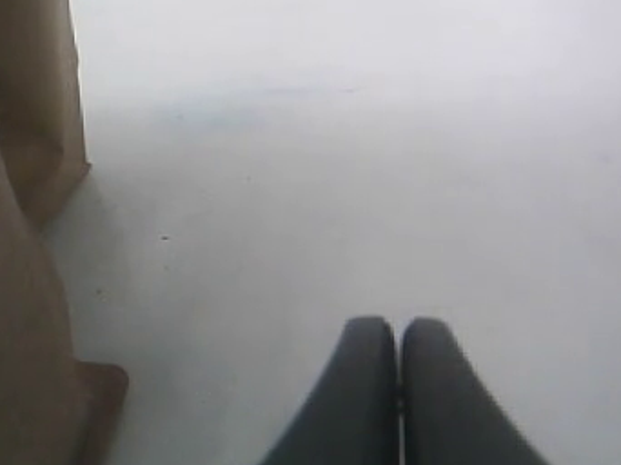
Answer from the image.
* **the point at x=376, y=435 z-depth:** 96 mm.
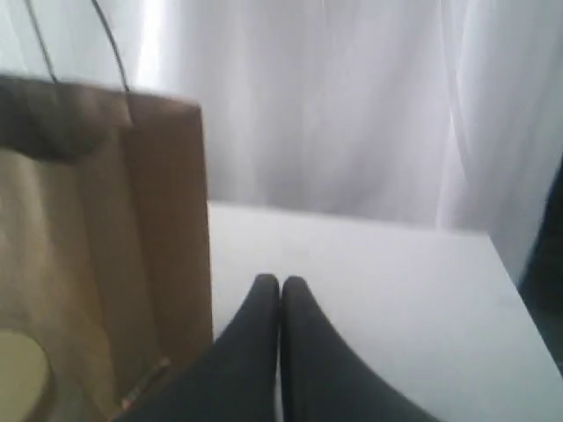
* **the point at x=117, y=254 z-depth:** 295 mm.
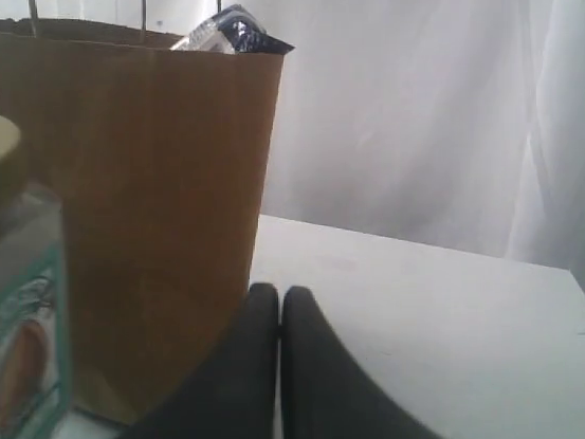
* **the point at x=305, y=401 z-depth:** 76 mm.
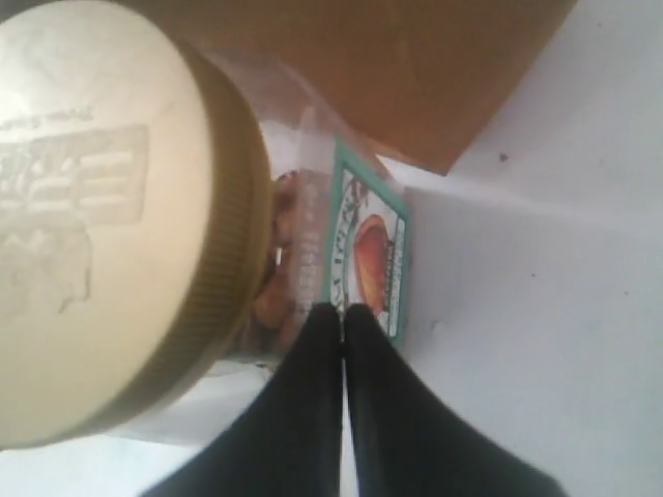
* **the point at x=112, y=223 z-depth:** 83 mm.
